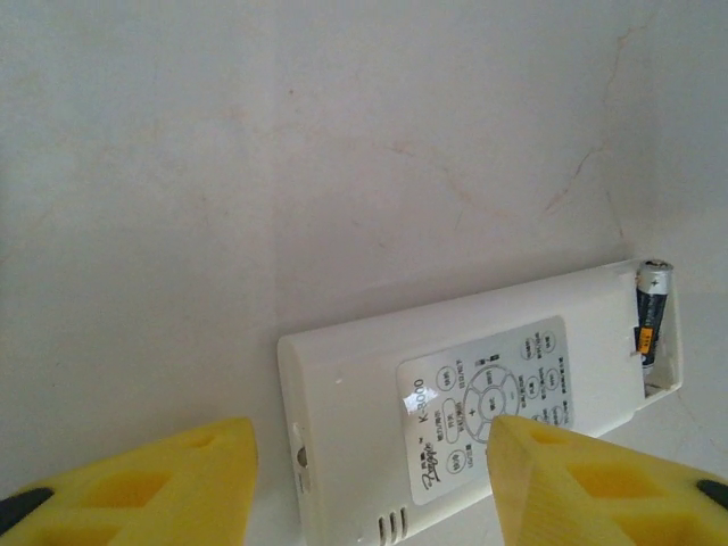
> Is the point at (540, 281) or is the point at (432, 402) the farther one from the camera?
point at (540, 281)
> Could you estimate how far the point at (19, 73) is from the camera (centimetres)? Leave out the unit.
8.2
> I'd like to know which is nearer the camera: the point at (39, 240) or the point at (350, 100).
point at (39, 240)
